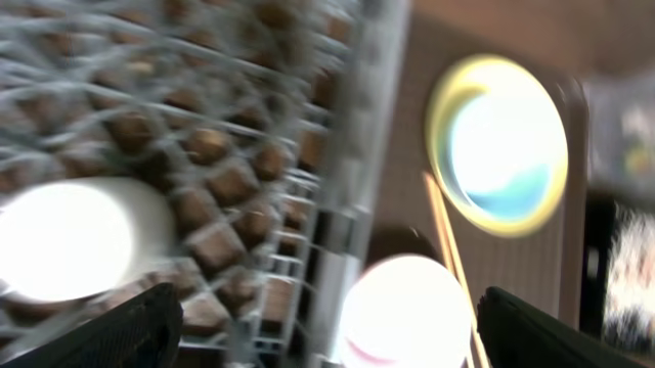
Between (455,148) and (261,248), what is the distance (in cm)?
22.2

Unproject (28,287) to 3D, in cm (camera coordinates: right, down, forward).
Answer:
(-13.9, 4.8, 15.1)

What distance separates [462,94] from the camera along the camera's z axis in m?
0.356

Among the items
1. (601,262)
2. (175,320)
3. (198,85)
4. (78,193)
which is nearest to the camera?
(175,320)

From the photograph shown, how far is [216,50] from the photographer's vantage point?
0.913 feet

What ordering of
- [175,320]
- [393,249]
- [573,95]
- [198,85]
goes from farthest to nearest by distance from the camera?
1. [573,95]
2. [393,249]
3. [198,85]
4. [175,320]

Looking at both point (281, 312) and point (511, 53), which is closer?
point (281, 312)

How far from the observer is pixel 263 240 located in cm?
28.5

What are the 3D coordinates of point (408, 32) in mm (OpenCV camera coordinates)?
(83, -161, 350)

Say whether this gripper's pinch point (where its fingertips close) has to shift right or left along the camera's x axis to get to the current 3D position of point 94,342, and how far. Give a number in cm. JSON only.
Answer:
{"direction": "left", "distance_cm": 4.4}

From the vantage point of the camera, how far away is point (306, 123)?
30.1cm

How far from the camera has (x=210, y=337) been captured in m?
0.266

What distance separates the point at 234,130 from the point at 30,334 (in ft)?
0.667

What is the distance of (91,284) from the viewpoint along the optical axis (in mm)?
159

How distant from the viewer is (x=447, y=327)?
0.318m

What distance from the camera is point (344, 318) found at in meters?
0.204

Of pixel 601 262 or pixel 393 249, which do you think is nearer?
pixel 393 249

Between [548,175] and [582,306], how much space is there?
159mm

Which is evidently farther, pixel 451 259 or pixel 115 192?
pixel 451 259

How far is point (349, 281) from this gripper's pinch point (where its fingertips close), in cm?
11.7

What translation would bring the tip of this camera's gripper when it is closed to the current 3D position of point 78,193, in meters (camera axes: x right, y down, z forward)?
(-0.121, -0.029, 0.064)

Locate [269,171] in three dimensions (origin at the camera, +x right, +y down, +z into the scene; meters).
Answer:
(-0.053, -0.012, 0.291)

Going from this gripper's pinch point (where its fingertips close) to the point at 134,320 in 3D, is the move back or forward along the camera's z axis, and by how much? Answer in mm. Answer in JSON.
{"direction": "back", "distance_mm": 21}

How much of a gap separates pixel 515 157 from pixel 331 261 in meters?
0.267

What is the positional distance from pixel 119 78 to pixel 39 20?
6.1cm

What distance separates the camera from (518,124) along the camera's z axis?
386 mm

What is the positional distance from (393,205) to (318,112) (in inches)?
4.56
